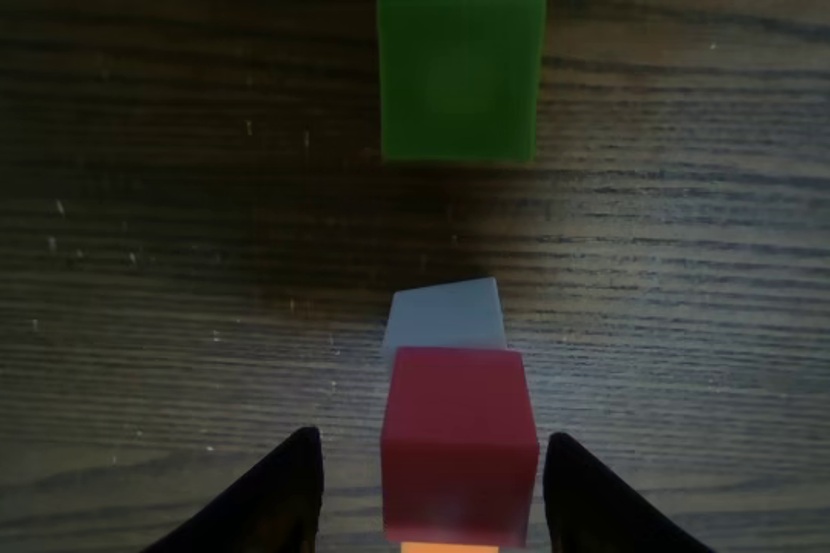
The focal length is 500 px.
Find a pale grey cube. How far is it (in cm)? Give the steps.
Location: (441, 318)
Edge pixels: (388, 325), (502, 311)
Apparent size = √((502 − 388)² + (325 − 311)²) = 115 px
Physical size ≈ 2.6 cm
Distance = focal length × physical size ÷ apparent size = 500 × 2.6 ÷ 115 = 11.3 cm
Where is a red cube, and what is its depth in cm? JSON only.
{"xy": [458, 446], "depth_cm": 7.9}
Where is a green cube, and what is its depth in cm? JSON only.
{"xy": [458, 77], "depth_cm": 7.8}
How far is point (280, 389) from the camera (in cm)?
14.1
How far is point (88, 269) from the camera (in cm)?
12.7
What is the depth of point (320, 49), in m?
0.103
